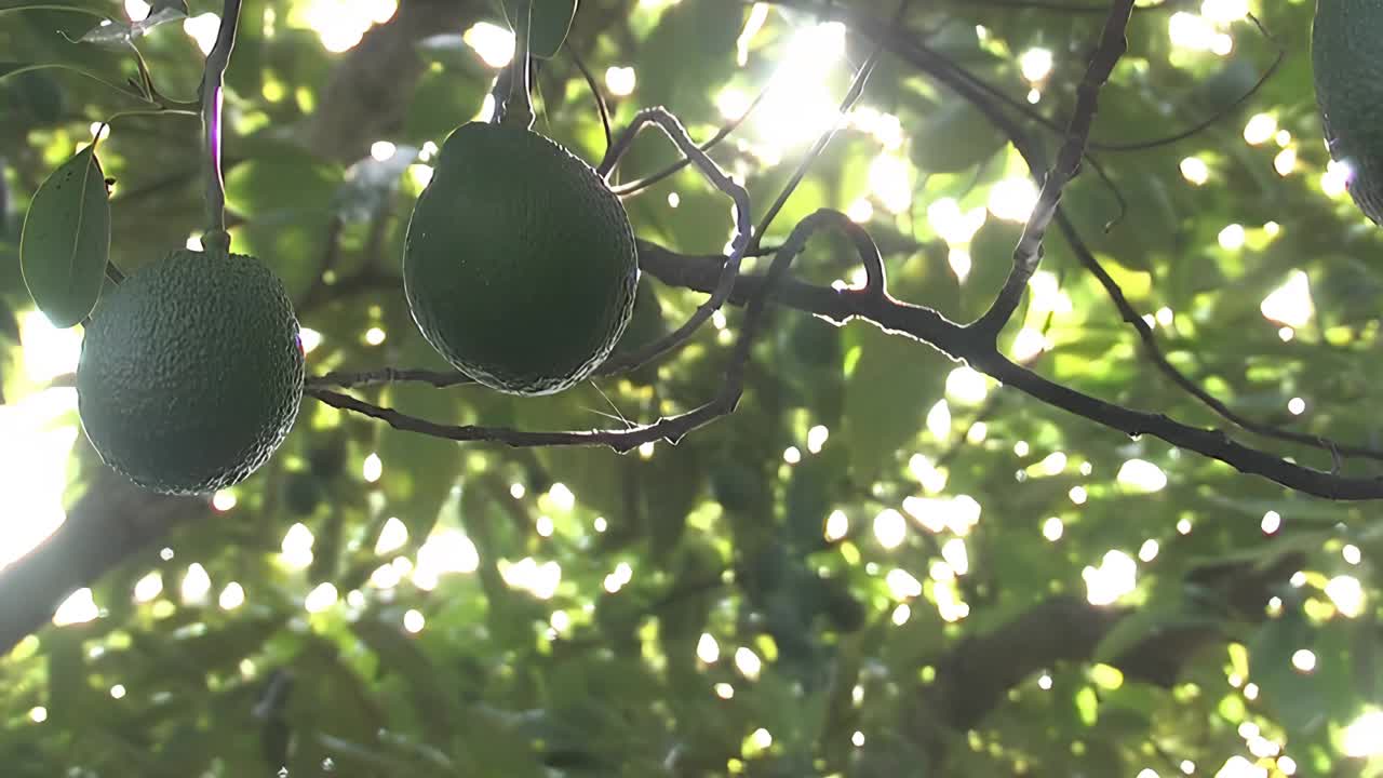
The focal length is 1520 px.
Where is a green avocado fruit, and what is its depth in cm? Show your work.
Location: (518, 260)
Endpoints: (479, 122), (556, 390)
Size in the image = sqrt((556 - 479)^2 + (390 - 122)^2) = 279 px
Physical size ≈ 9.4 cm
Depth = focal length * physical size / size in the image = 1520 * 9.4 / 279 = 51.2 cm
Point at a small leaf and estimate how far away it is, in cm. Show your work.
Location: (68, 240)
Endpoints: (55, 325), (79, 151)
Size in the image = sqrt((79 - 55)^2 + (325 - 151)^2) = 176 px
Physical size ≈ 6.5 cm
Depth = focal length * physical size / size in the image = 1520 * 6.5 / 176 = 56.1 cm
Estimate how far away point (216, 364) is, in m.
0.532
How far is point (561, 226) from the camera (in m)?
0.510
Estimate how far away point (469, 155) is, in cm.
51.4
